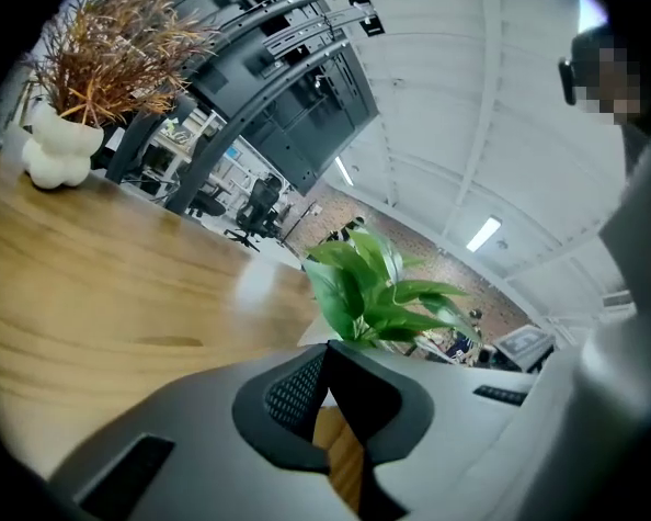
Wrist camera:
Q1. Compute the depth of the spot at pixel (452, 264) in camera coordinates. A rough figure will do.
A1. Roughly 3.0 m.

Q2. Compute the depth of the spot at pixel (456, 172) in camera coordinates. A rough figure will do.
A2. Roughly 1.9 m.

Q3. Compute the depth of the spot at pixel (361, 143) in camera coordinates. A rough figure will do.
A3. Roughly 2.8 m.

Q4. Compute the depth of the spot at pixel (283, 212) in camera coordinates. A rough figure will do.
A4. Roughly 4.2 m.

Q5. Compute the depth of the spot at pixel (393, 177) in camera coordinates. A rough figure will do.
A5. Roughly 3.0 m.

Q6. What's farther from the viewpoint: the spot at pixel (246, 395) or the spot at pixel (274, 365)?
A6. The spot at pixel (274, 365) is the more distant one.

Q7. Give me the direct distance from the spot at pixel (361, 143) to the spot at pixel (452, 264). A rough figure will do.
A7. Approximately 3.1 m.

